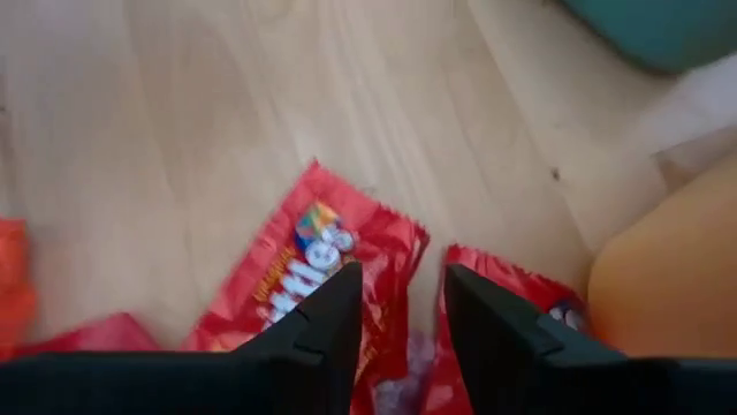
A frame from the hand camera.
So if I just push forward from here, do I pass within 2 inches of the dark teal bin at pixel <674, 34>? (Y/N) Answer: N.
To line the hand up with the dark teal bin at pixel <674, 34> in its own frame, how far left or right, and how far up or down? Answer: It's 11 centimetres right and 7 centimetres up.
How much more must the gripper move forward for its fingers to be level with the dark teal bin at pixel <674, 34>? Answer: Around 6 centimetres to go.
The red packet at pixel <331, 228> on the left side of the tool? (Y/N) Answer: Y.
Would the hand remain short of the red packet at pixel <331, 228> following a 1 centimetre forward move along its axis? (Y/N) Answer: Y.
